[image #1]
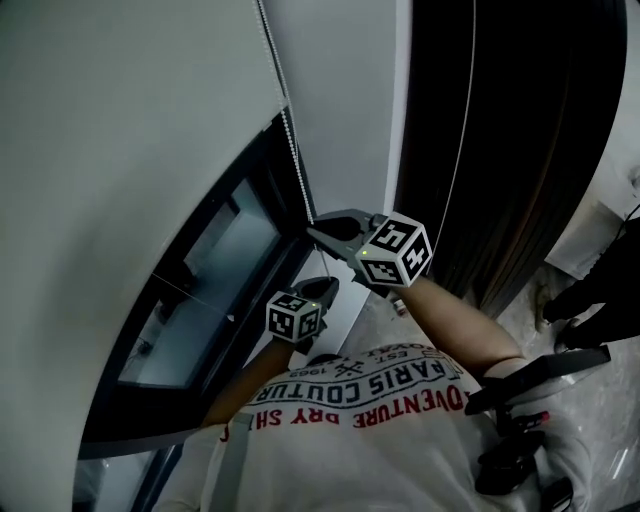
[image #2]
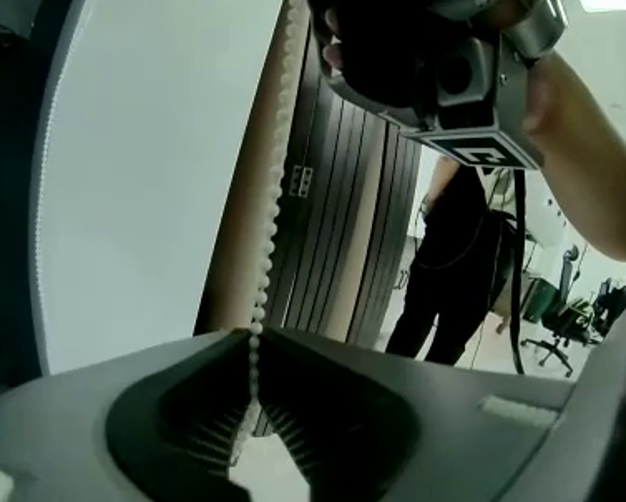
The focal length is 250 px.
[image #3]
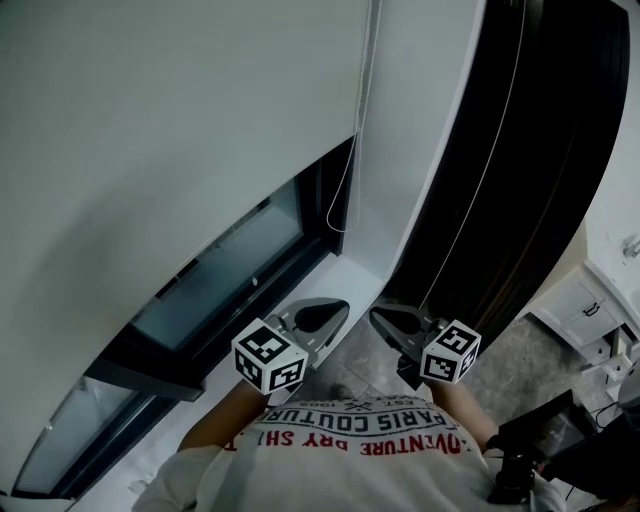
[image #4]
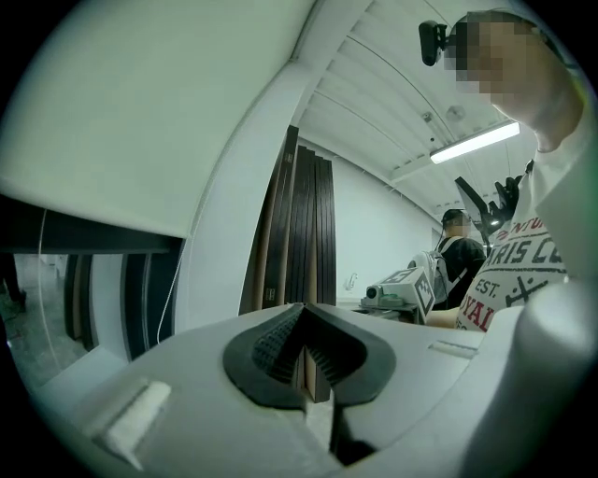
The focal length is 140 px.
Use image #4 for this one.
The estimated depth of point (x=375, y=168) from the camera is 2.137 m.
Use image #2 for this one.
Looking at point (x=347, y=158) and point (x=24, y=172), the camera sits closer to point (x=24, y=172).
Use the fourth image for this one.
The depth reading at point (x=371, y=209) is 2.179 m.
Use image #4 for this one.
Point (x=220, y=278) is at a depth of 0.467 m.
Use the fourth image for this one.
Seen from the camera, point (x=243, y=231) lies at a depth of 0.511 m.
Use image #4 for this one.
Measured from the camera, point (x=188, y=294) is 0.414 m away.
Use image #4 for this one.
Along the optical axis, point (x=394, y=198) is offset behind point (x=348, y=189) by 0.394 m.
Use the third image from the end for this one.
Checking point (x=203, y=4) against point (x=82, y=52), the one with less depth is point (x=82, y=52).
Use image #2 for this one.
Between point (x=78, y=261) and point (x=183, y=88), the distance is 0.264 m.
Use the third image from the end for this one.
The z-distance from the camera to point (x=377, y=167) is 0.597 m.
